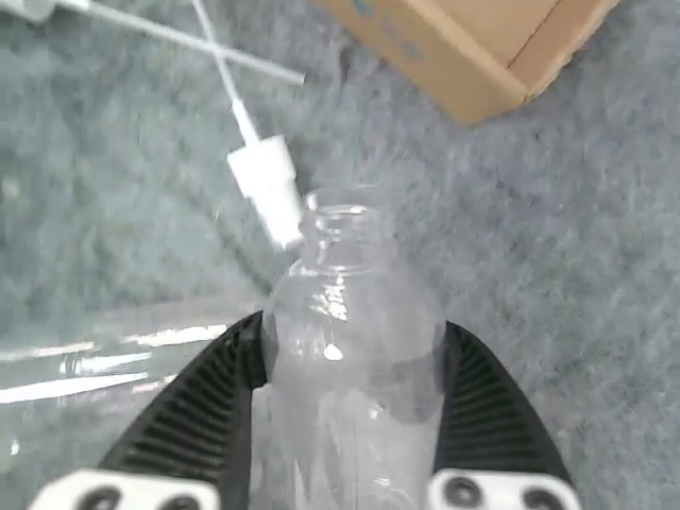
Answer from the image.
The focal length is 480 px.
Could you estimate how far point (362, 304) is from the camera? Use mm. 116
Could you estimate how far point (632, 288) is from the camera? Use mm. 223
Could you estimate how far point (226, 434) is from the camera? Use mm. 92
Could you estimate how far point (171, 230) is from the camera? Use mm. 198
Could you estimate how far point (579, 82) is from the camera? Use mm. 209
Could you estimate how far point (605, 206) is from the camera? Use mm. 219
